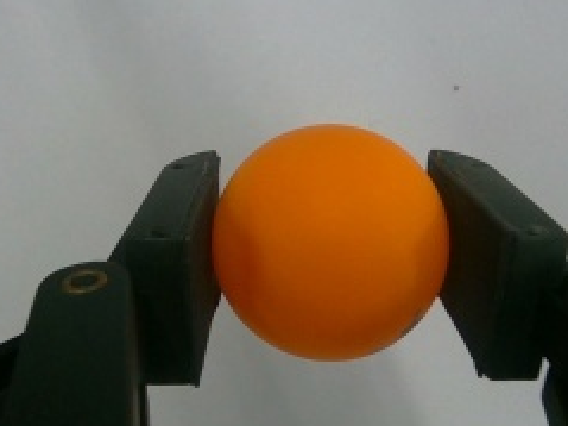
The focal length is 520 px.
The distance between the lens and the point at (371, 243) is 9 cm.
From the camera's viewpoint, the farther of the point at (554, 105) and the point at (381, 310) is the point at (554, 105).
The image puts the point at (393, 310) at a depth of 9 cm.
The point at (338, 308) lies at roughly 9 cm from the camera.
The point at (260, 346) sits 22 cm from the camera.
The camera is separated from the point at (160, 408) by 22 cm.
